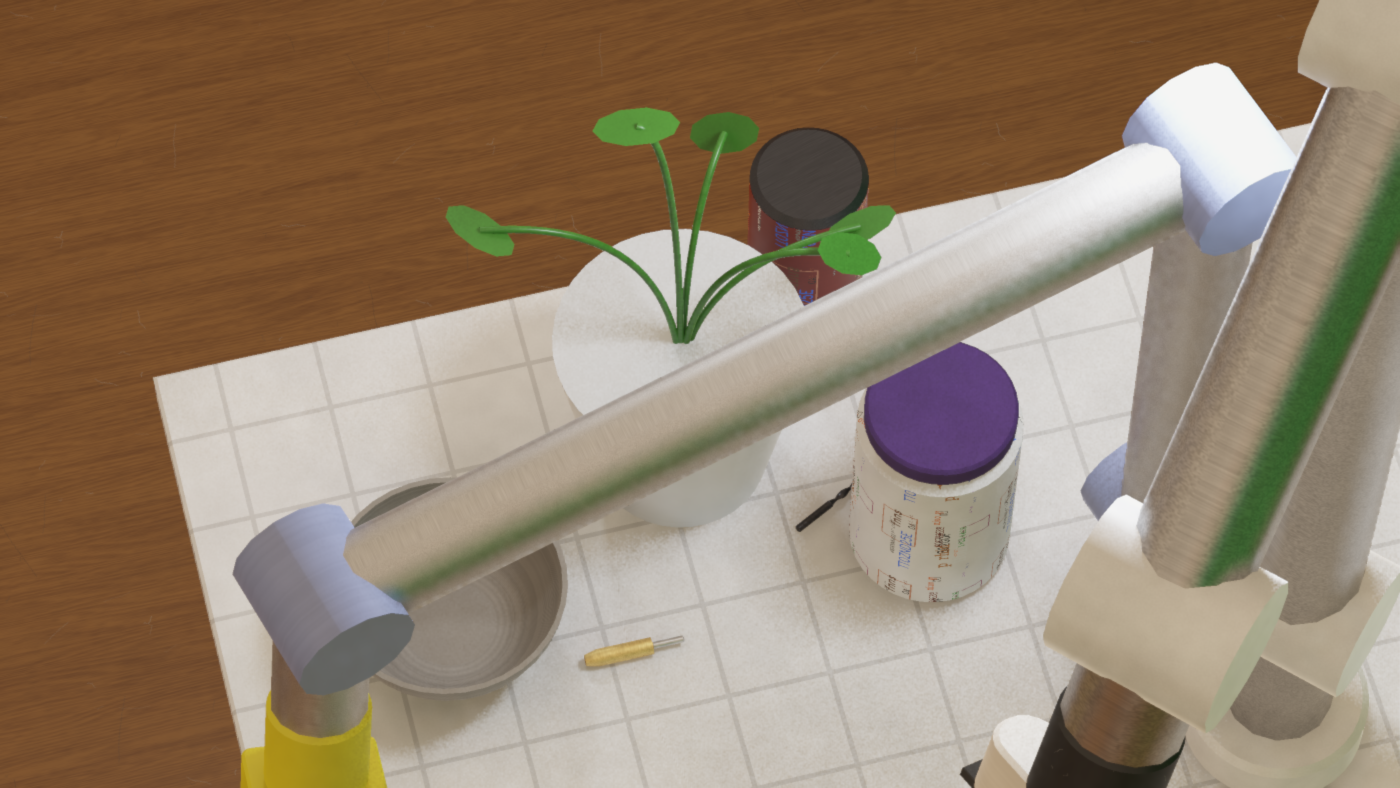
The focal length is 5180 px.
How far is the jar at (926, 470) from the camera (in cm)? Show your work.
Physical span ≈ 8.8 cm
Endpoints: (853, 465), (1017, 477)
Span in pixels = √((1017 - 853)² + (477 - 465)²) = 164 px
Depth = focal length · physical span / span in pixels = 5180 · 8.8 / 164 = 278.0 cm
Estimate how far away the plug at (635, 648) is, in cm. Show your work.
Physical span ≈ 5.5 cm
Endpoints: (585, 660), (683, 638)
Span in pixels = √((683 - 585)² + (660 - 638)²) = 100 px
Depth = focal length · physical span / span in pixels = 5180 · 5.5 / 100 = 284.9 cm
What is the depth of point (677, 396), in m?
2.413
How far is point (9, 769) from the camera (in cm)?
376.5
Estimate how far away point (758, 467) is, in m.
2.848
